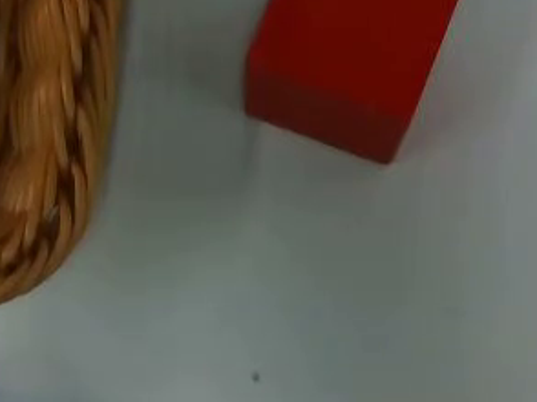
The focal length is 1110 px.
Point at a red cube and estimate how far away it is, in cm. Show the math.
Position in the image: (353, 35)
Edges: (266, 3), (431, 68)
Span in the image = √((431 - 266)² + (68 - 3)²) = 177 px
Real span ≈ 4.9 cm
Depth = focal length × real span / span in the image = 1110 × 4.9 / 177 = 30.7 cm
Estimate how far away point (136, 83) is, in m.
0.36
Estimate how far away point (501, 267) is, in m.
0.34
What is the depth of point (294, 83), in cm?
30.9
